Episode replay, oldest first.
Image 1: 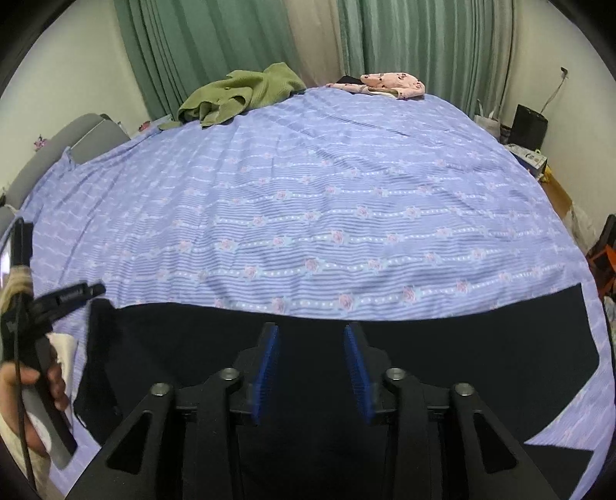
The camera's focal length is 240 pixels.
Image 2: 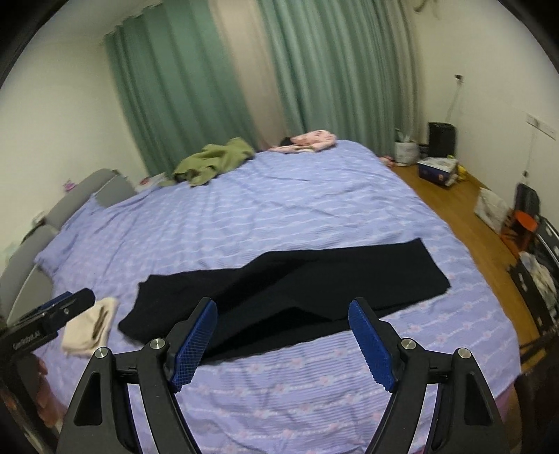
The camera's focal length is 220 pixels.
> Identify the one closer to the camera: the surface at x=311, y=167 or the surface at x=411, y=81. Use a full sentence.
Of the two, the surface at x=311, y=167 and the surface at x=411, y=81, the one nearest the camera is the surface at x=311, y=167.
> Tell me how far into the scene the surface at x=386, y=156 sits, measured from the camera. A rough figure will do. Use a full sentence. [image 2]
The surface at x=386, y=156 lies at roughly 2.12 m from the camera.
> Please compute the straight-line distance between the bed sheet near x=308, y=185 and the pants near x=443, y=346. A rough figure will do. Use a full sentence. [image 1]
The distance separating the bed sheet near x=308, y=185 and the pants near x=443, y=346 is roughly 0.34 m.
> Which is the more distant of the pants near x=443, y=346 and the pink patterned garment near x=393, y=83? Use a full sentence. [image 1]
Comparing how far the pants near x=443, y=346 and the pink patterned garment near x=393, y=83 are from the camera, the farther is the pink patterned garment.
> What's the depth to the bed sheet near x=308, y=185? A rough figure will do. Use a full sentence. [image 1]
The range from the camera to the bed sheet near x=308, y=185 is 0.42 m.
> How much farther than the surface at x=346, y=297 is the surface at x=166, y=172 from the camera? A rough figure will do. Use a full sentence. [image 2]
The surface at x=166, y=172 sits deeper in the scene than the surface at x=346, y=297, by 1.73 m.
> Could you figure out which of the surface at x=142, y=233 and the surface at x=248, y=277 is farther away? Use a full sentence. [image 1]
Of the surface at x=142, y=233 and the surface at x=248, y=277, the one farther from the camera is the surface at x=142, y=233.
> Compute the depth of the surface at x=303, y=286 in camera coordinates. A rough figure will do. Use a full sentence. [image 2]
The z-distance from the camera to the surface at x=303, y=286 is 0.52 m.
